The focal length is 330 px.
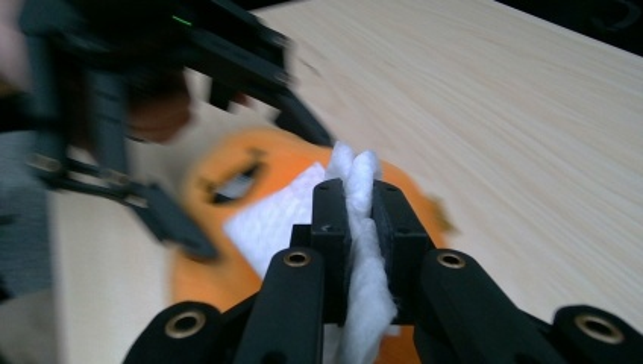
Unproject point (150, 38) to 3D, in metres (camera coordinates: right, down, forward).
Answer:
(-0.071, -0.060, 0.137)

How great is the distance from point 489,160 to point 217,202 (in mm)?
227

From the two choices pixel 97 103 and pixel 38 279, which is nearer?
pixel 97 103

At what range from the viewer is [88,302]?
0.20 metres

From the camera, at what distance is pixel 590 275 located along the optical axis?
203mm

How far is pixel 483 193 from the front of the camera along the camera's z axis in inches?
9.79

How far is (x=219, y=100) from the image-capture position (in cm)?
17.8

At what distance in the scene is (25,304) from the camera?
284mm

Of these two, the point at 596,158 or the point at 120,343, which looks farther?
the point at 596,158

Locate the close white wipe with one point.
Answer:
(357, 228)

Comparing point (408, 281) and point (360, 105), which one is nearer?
point (408, 281)

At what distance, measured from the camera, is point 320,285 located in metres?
0.06

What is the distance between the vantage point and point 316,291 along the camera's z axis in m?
0.06

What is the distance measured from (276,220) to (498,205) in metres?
0.19

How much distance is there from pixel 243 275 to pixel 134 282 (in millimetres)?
136

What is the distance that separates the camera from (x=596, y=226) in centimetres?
22.7

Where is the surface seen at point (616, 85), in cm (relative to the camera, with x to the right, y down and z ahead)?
(30.9, -10.1, 34.1)

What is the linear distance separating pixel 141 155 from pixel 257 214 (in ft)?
0.69
